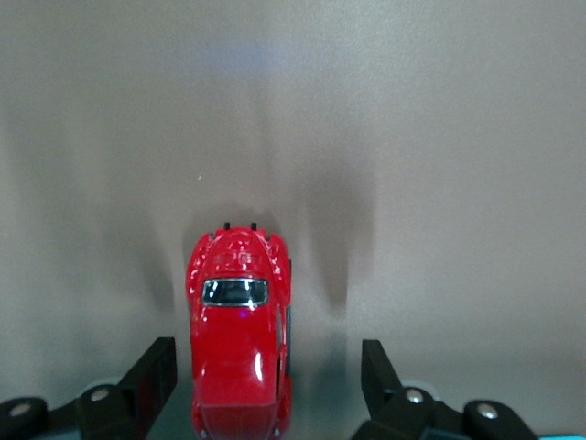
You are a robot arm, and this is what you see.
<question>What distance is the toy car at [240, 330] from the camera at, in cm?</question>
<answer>12.9</answer>
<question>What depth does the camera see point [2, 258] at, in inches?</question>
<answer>6.0</answer>
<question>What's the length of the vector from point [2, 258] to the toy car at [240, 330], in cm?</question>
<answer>11.3</answer>
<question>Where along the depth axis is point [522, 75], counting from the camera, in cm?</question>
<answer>14.9</answer>
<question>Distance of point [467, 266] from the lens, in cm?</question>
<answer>16.2</answer>
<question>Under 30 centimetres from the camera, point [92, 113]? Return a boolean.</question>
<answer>True</answer>
